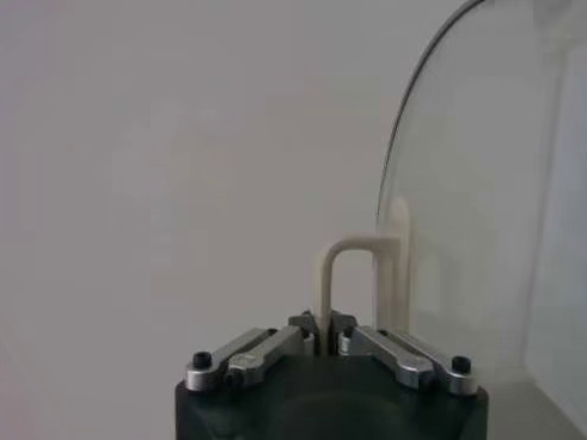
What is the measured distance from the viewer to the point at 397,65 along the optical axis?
1.783ft

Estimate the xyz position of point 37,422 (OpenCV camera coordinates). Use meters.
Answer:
(-0.430, 0.340, 0.666)

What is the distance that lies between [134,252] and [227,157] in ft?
0.684

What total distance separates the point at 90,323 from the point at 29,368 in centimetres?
14.0

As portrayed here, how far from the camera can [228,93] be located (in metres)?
0.569

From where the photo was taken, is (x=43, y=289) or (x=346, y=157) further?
(x=43, y=289)

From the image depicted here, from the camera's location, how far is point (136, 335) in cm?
63.1

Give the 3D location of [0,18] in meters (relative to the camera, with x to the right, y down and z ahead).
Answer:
(-0.433, -0.297, 0.590)

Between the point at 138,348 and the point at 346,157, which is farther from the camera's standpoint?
the point at 138,348

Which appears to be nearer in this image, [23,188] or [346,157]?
[346,157]

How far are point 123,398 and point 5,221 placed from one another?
34.0 cm

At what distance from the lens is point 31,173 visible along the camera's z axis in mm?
616

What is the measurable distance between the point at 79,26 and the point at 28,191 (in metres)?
0.261

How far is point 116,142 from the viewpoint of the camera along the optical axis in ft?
1.958

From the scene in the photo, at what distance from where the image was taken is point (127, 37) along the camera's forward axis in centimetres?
57.7

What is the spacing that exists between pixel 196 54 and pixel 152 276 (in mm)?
338

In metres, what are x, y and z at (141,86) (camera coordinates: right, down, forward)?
(-0.223, -0.195, 0.583)

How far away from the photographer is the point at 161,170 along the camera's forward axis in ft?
1.943

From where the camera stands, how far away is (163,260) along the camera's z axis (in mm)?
610

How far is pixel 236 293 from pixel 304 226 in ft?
0.486

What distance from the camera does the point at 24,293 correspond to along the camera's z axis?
2.101ft
